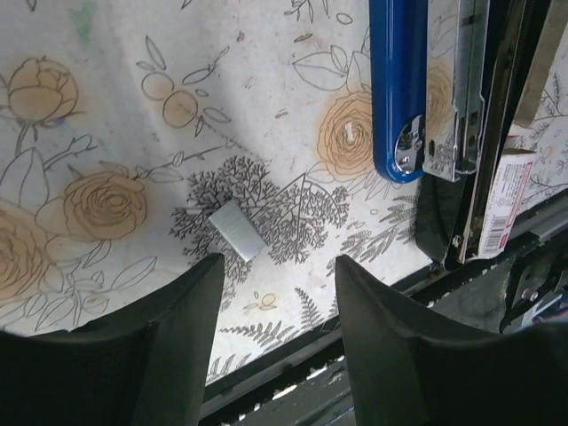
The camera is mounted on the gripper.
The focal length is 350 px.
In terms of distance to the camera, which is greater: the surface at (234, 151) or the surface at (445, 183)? The farther one is the surface at (445, 183).
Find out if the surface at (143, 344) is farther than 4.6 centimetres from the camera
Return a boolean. true
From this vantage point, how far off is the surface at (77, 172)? I'd say 11.2 centimetres.
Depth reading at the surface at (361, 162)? It's roughly 16.5 centimetres from the lens.
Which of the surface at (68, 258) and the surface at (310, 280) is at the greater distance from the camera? The surface at (310, 280), by depth.
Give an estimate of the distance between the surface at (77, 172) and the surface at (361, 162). It's about 11.8 centimetres.
